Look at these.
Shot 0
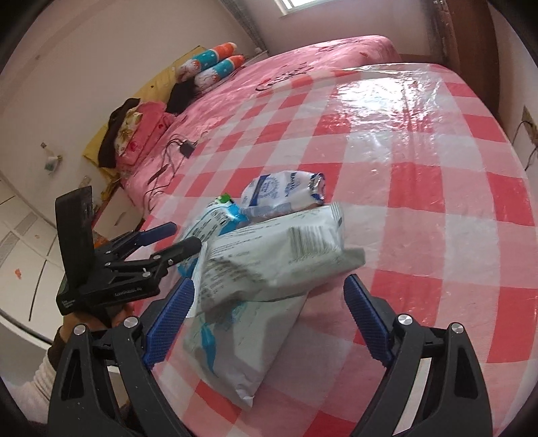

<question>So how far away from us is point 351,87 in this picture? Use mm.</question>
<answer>About 301 mm.</answer>
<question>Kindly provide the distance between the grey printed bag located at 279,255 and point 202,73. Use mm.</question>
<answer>About 2207 mm.</answer>
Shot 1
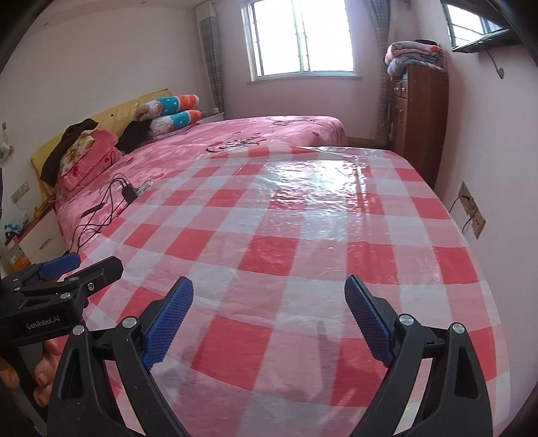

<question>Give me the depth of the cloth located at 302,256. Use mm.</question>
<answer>About 216 mm.</answer>
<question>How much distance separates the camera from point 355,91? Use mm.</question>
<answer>About 1907 mm.</answer>
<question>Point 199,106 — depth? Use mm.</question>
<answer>About 2556 mm.</answer>
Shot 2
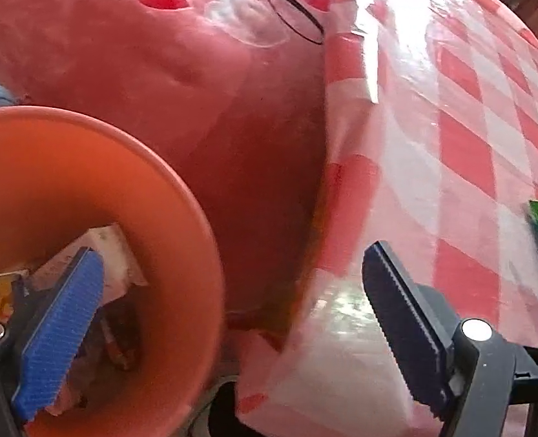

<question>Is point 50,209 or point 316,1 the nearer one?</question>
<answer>Point 50,209.</answer>
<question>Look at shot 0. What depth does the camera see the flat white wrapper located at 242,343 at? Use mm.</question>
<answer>About 135 mm.</answer>
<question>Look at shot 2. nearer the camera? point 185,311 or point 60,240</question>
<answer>Point 185,311.</answer>
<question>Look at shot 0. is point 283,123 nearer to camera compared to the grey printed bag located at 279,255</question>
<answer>No.</answer>
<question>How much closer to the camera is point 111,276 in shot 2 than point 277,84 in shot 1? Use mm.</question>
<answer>1997 mm.</answer>
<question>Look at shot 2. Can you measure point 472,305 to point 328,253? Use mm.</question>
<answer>About 95 mm.</answer>
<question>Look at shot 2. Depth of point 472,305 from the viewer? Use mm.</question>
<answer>About 181 mm.</answer>
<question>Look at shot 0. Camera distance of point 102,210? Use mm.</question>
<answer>About 1473 mm.</answer>
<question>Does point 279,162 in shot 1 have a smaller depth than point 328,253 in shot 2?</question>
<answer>No.</answer>
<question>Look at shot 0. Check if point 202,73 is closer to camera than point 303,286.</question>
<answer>No.</answer>
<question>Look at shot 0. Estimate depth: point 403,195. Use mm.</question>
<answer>About 156 mm.</answer>
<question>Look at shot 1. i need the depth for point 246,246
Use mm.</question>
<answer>About 240 mm.</answer>
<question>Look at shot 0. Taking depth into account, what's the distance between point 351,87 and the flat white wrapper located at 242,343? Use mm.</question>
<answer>About 414 mm.</answer>
